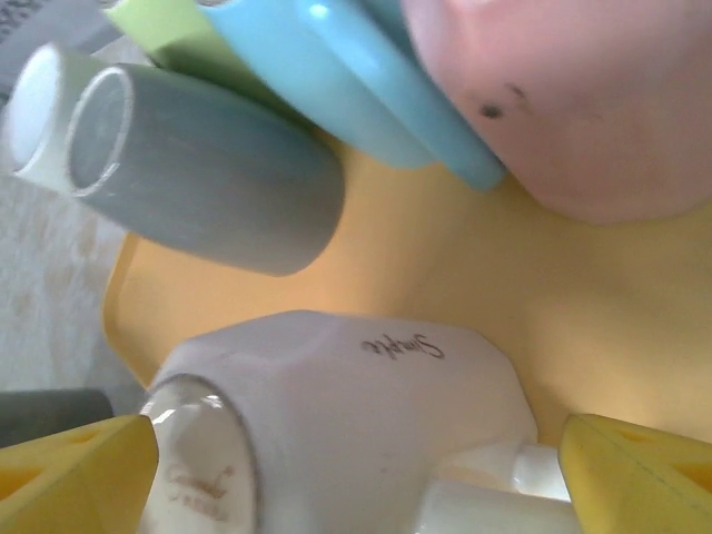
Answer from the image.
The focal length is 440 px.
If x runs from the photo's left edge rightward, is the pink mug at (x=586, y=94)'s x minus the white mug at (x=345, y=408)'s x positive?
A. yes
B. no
A. yes

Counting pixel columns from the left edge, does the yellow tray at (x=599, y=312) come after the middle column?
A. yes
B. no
A. yes

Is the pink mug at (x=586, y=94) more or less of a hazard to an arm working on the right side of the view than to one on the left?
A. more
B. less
A. more

